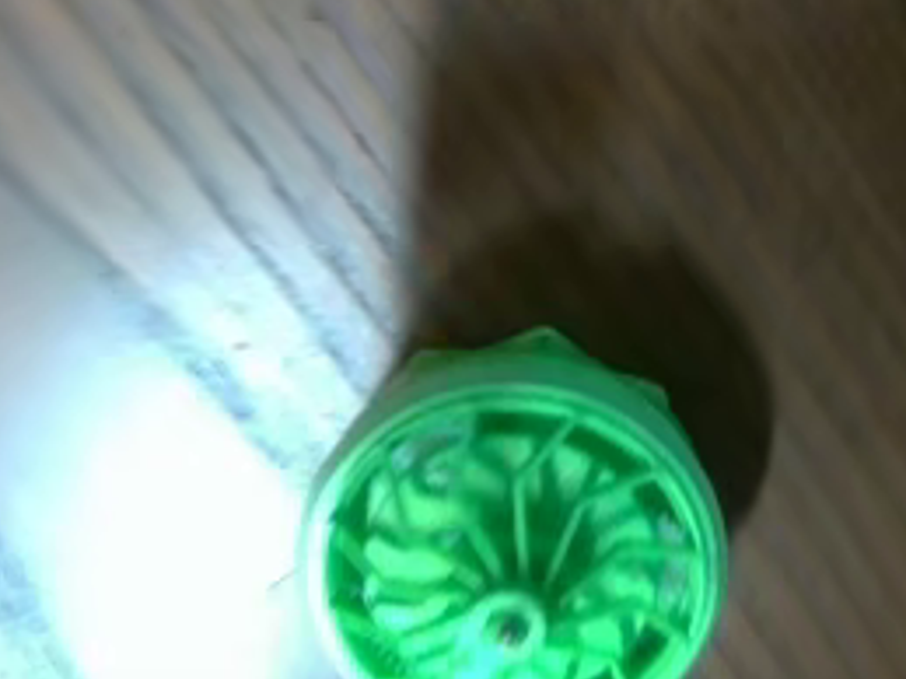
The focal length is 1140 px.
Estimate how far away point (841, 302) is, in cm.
15.1
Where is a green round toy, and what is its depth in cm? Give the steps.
Pixel: (515, 551)
Edge pixels: (324, 640), (693, 455)
Span in the image = √((693 − 324)² + (640 − 455)²) = 413 px
Real span ≈ 5.0 cm
Depth = focal length × real span ÷ span in the image = 1140 × 5.0 ÷ 413 = 13.8 cm
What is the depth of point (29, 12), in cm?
13.8
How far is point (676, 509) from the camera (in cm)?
13.6
